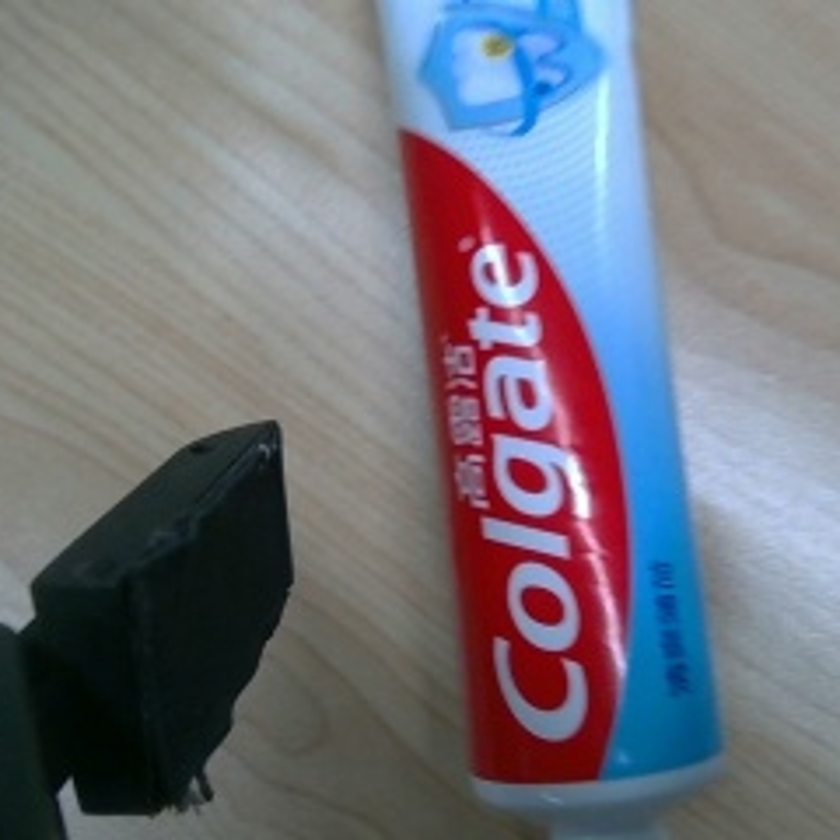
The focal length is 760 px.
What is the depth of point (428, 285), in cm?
12.3
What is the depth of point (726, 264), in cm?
15.0
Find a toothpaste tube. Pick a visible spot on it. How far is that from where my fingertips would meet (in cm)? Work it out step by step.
Where the fingertips would meet: pixel (580, 463), depth ≈ 11.2 cm
Toothpaste tube: pixel (596, 740), depth ≈ 10.3 cm
Forward = object depth − fingertip depth = 10.3 − 11.2 = -0.9 cm
Right of the fingertips ≈ 0.2 cm
Down from the fingertips ≈ 3.7 cm
Straight-line distance = √(forward² + right² + down²) = √((-0.9)² + 0.2² + 3.7²) = 3.8 cm
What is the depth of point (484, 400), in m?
0.114
